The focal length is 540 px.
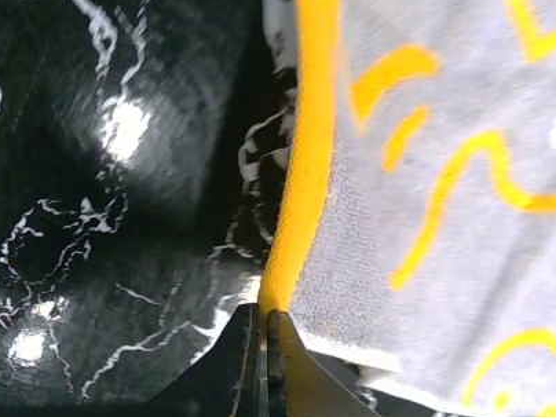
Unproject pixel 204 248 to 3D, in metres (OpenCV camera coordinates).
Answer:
(-0.024, 0.013, 0.177)

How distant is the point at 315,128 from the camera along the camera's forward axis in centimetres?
17.5

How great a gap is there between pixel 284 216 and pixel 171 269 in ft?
0.132

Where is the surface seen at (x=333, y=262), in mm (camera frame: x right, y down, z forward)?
(21, 21, 204)

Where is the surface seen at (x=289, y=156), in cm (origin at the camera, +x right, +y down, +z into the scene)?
(0.4, -1.7, 17.7)

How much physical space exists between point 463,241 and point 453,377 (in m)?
0.071

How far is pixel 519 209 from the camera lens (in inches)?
9.38

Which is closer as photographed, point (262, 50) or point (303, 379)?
point (303, 379)

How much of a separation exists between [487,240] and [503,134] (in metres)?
0.046

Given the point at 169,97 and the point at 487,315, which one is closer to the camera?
the point at 169,97

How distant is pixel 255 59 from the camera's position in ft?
0.547

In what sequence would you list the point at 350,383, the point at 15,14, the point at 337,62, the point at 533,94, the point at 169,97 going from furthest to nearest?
the point at 533,94
the point at 337,62
the point at 169,97
the point at 15,14
the point at 350,383

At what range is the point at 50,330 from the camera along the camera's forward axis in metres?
0.161

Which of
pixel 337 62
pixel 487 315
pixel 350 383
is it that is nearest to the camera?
pixel 350 383

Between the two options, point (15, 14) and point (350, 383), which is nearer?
point (350, 383)

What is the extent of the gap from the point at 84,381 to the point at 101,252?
1.78 inches

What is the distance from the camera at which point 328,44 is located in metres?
0.174

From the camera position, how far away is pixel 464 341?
24.7cm

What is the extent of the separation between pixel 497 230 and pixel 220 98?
0.461 feet

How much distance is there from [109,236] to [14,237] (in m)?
0.026

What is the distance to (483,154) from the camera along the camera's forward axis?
219 mm

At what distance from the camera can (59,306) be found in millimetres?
160

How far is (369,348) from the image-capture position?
0.224 m
